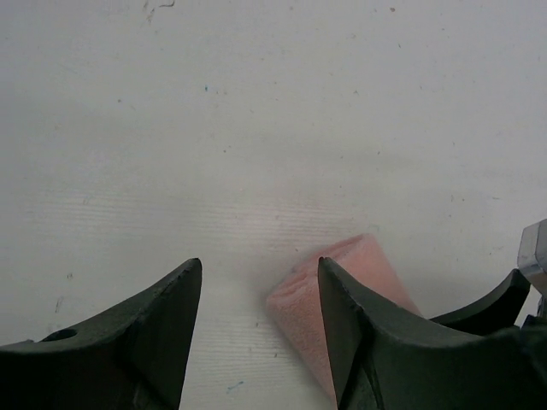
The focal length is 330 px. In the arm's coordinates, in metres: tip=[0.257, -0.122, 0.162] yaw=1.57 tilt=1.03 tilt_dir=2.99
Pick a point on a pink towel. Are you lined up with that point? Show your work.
Pink towel: at (293, 303)
Spot straight below the gripper: (225, 263)
Offset right in the picture ≈ 0.043 m
Offset up in the picture ≈ -0.029 m
Picture right, in the arm's axes = (cos(yaw), sin(yaw)) = (cos(1.57), sin(1.57)) = (0.001, 1.000)
Picture up, in the arm's axes = (-sin(yaw), cos(yaw)) = (-1.000, 0.001)
Move = offset right × picture right + offset up × picture up = 0.043 × (0.001, 1.000) + (-0.029) × (-1.000, 0.001) = (0.029, 0.043) m
New position = tip + move = (0.257, -0.122) + (0.029, 0.043) = (0.286, -0.079) m
Length of the move = √(0.029² + 0.043²) = 0.052 m
Lined up (within 0.02 m)? 0.052 ≥ 0.02, so no
